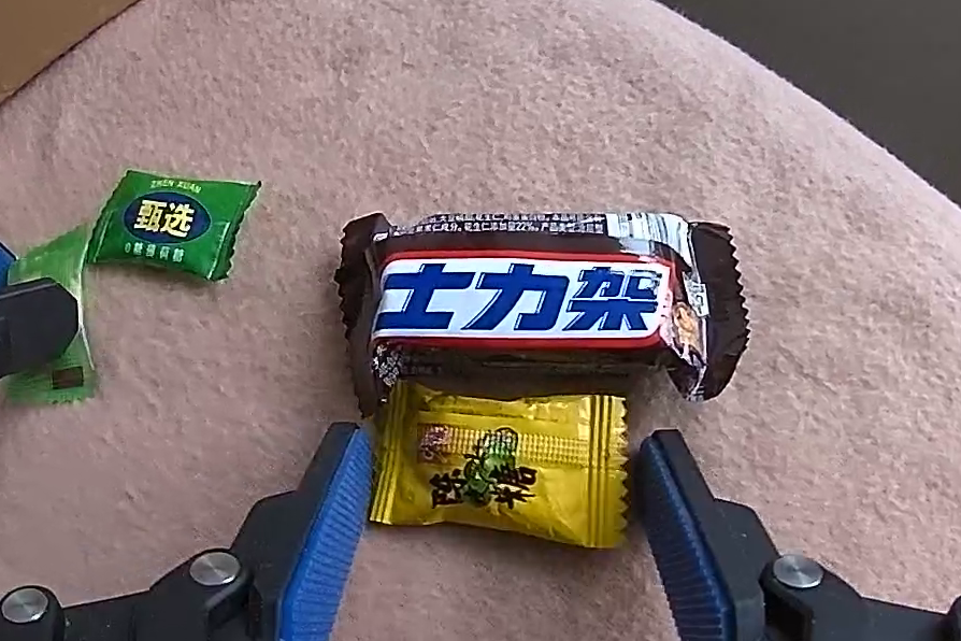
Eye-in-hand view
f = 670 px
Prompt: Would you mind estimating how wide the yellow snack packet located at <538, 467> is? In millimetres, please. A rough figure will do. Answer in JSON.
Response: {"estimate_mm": 23}

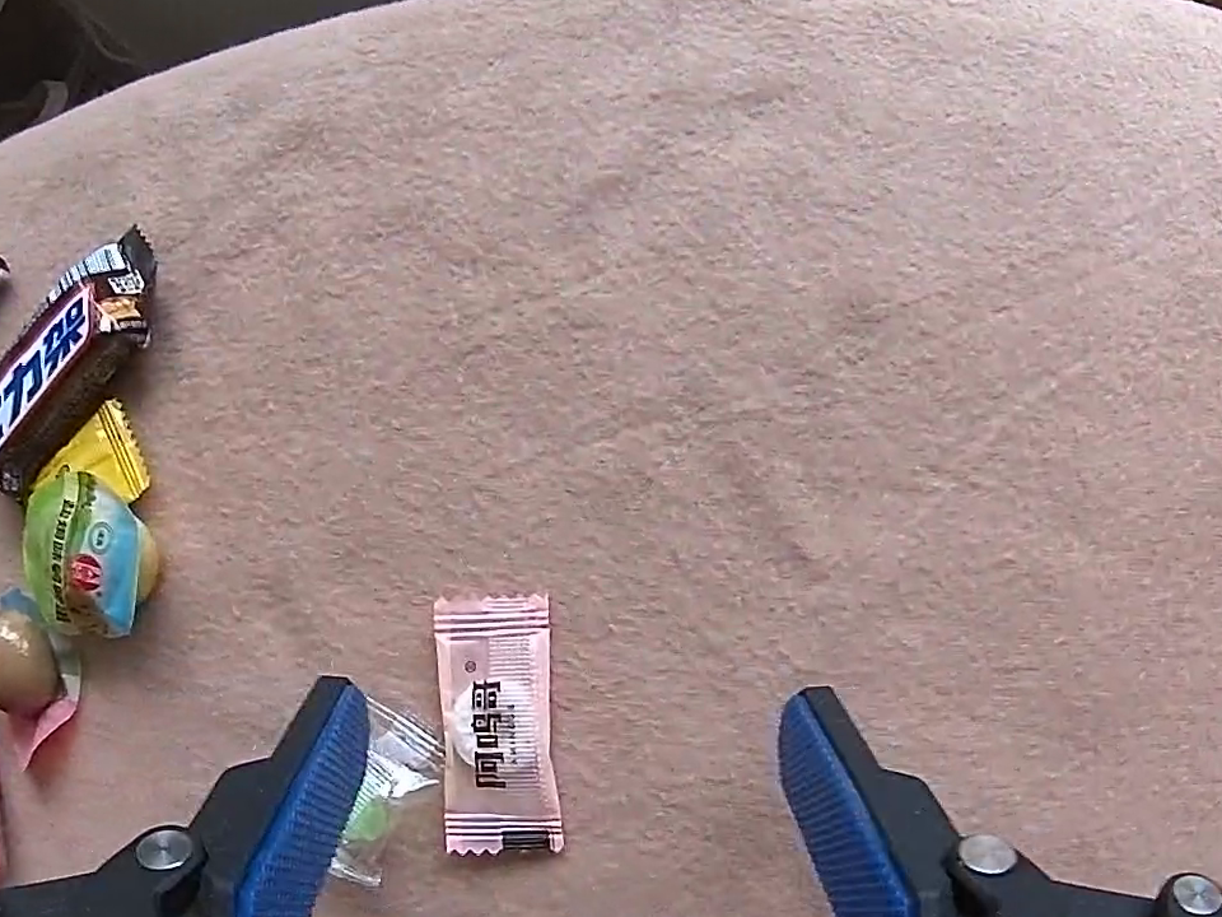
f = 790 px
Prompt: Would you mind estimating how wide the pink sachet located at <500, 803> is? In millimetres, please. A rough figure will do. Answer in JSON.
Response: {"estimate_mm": 20}

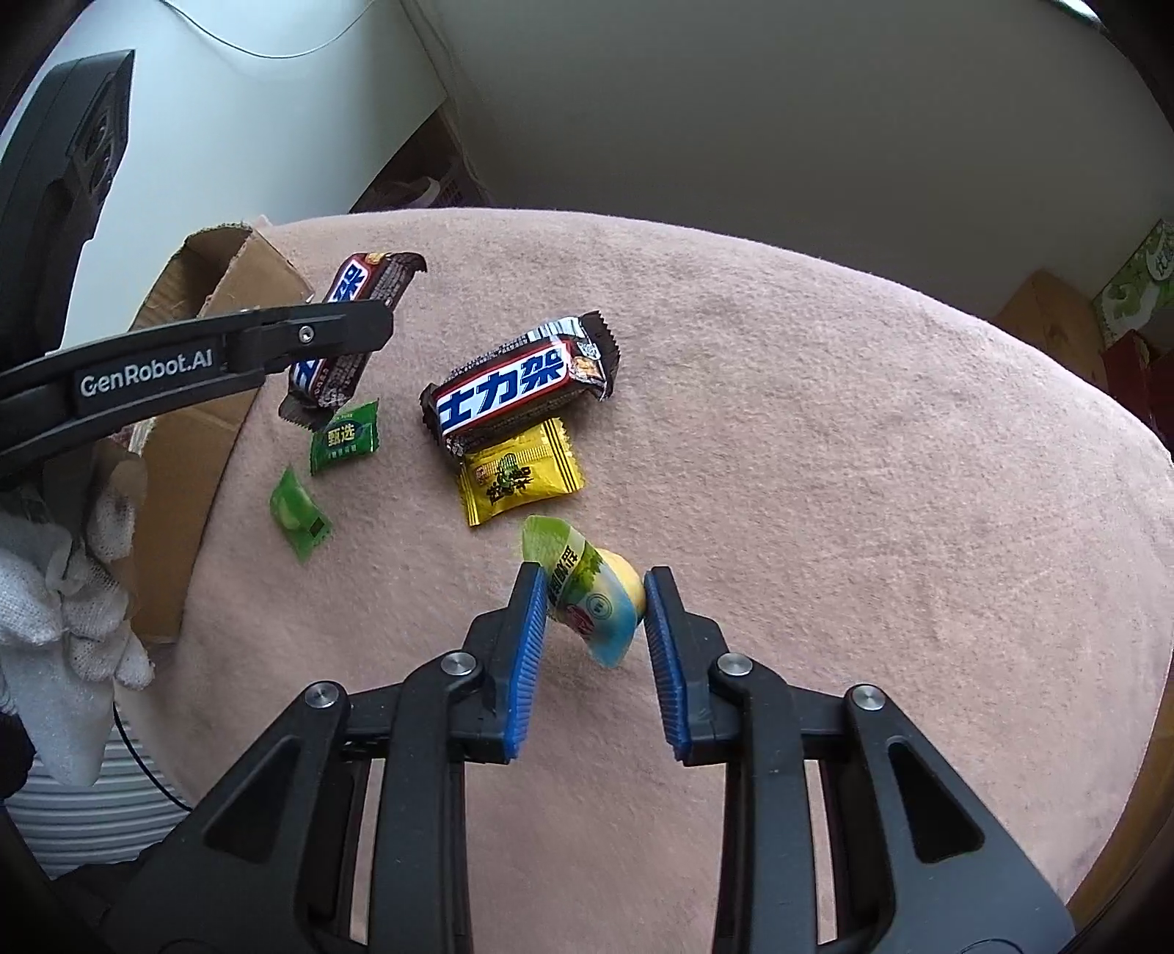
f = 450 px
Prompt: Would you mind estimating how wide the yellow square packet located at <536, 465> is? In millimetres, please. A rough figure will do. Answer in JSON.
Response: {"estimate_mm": 24}

